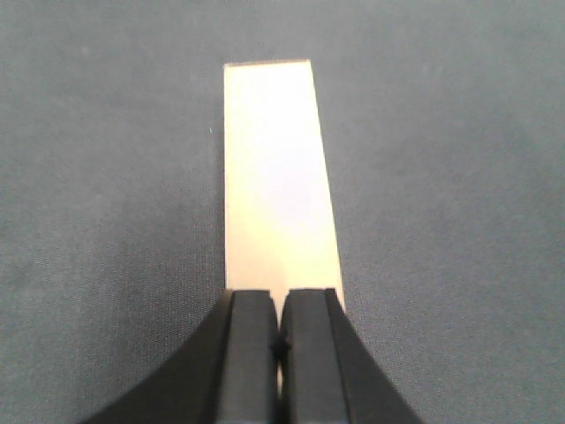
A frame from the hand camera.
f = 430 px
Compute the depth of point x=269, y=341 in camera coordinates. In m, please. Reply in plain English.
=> In this image, the depth of point x=269, y=341 is roughly 0.089 m.
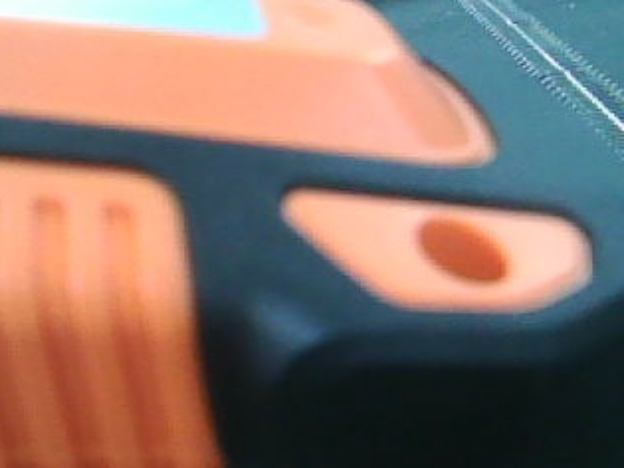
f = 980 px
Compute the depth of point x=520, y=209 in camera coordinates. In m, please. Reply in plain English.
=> In this image, the depth of point x=520, y=209 is roughly 0.069 m.
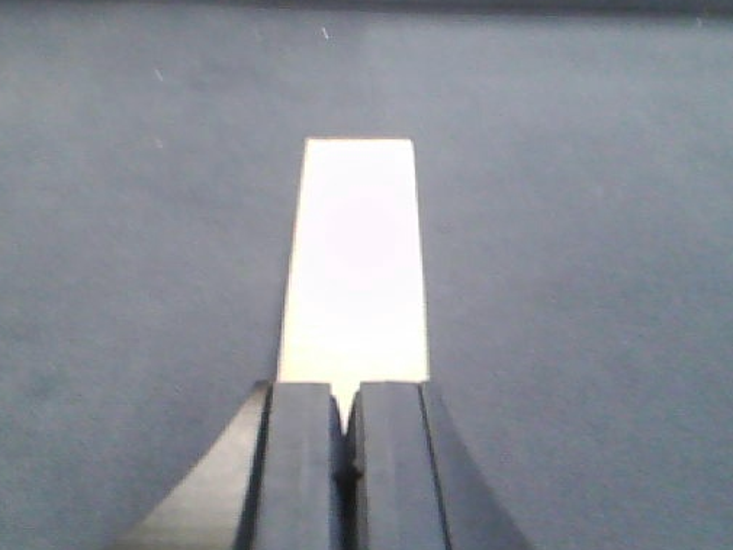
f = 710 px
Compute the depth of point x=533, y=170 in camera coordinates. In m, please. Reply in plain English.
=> In this image, the depth of point x=533, y=170 is roughly 0.617 m.
